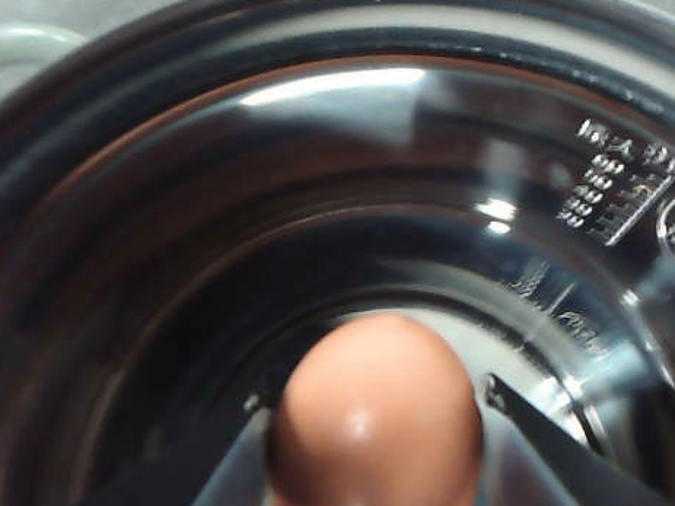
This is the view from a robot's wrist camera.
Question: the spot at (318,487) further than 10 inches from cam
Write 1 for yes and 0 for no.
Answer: 0

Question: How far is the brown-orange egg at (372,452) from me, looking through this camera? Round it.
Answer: 4 inches

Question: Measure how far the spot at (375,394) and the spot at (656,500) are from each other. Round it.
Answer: 2 inches

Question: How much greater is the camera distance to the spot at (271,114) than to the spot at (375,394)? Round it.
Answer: 2 inches

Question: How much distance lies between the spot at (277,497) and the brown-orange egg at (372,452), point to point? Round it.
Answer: 1 inch

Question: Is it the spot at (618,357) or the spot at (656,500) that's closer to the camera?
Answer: the spot at (656,500)

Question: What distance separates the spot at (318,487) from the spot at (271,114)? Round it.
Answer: 4 inches

